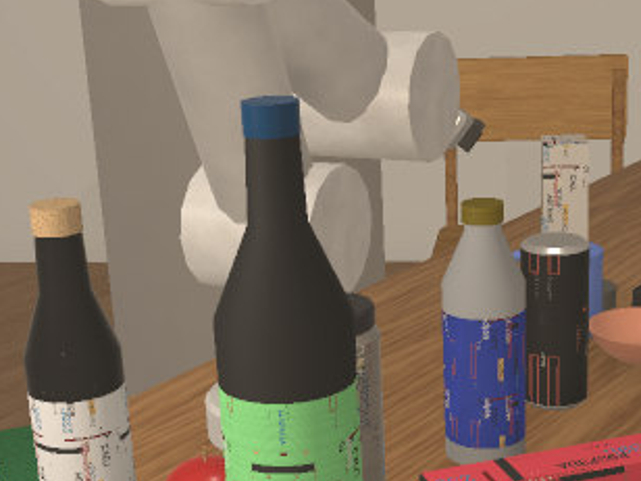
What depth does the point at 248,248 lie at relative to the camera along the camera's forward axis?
661 mm

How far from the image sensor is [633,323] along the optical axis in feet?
3.75

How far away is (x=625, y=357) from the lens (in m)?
1.07

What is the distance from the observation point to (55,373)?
2.507ft

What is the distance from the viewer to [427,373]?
1.10m

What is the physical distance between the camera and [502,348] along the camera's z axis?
0.89 m

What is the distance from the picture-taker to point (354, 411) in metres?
0.68

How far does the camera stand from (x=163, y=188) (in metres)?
2.01

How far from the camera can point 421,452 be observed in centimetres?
94.2
